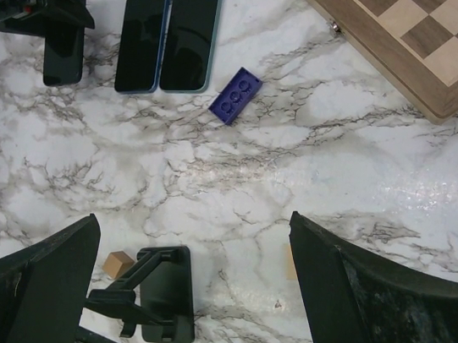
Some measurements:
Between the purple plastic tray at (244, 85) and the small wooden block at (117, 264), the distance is twenty-seven centimetres.
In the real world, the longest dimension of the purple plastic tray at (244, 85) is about six centimetres.
